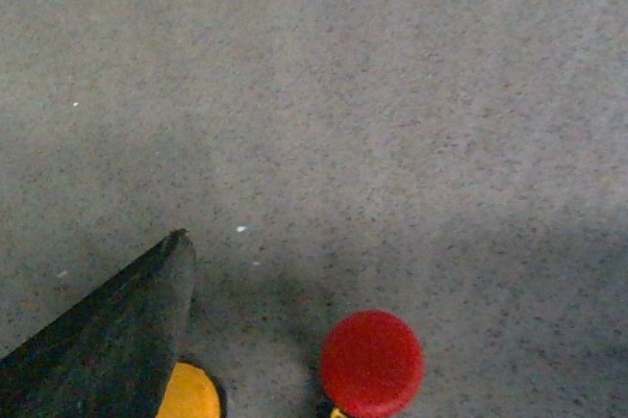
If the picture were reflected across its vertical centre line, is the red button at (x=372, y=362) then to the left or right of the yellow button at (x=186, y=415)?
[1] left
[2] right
[1]
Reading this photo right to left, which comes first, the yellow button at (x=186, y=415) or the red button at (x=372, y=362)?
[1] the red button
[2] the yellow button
[1]
